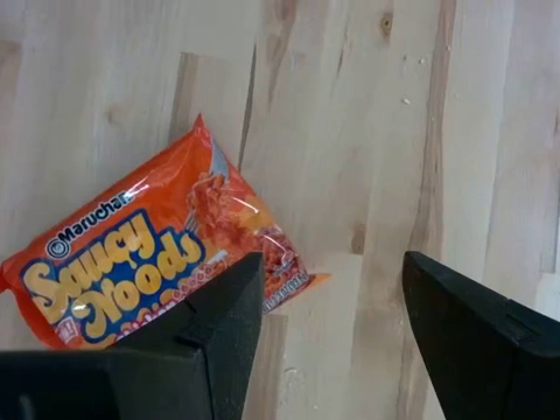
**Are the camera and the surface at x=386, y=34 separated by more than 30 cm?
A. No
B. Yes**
A. No

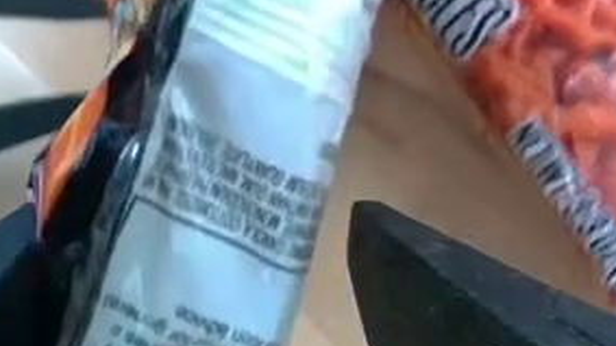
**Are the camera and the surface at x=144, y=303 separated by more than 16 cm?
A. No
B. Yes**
A. No

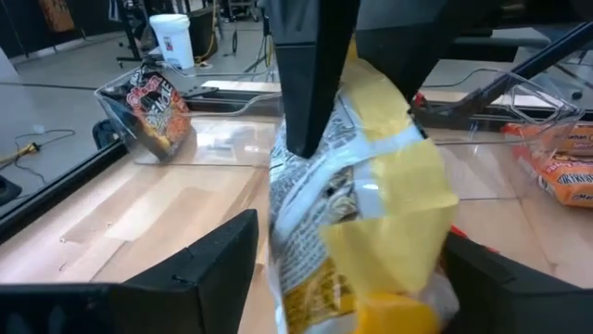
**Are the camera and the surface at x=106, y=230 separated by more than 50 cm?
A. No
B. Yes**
A. No

